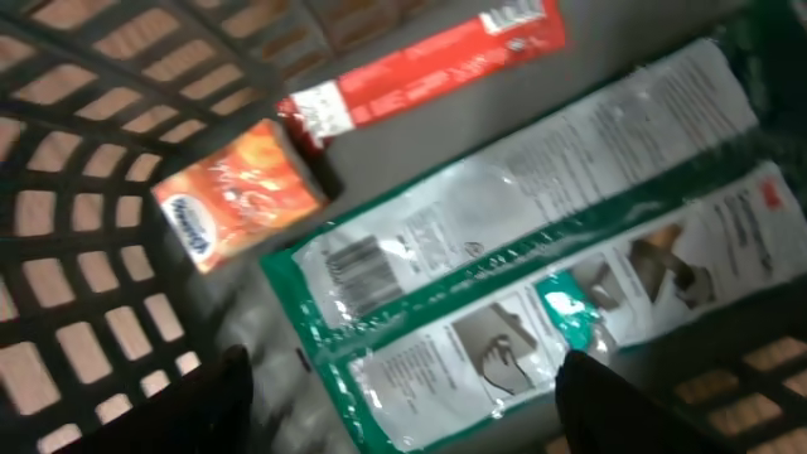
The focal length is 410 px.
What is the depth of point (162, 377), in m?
0.198
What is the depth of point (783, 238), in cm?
19.9
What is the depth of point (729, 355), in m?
0.207
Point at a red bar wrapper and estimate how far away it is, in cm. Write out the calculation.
Position in the image: (517, 32)
Edges: (413, 46), (434, 97)
Size in the image = √((434 − 413)² + (97 − 46)²) = 55 px
Actual size ≈ 2.8 cm
Distance from the camera = focal length × actual size / size in the image = 410 × 2.8 / 55 = 20.9 cm
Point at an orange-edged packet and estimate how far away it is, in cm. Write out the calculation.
Position in the image: (245, 193)
Edges: (177, 233), (298, 160)
Size in the image = √((298 − 177)² + (233 − 160)²) = 141 px
Actual size ≈ 7.3 cm
Distance from the camera = focal length × actual size / size in the image = 410 × 7.3 / 141 = 21.2 cm
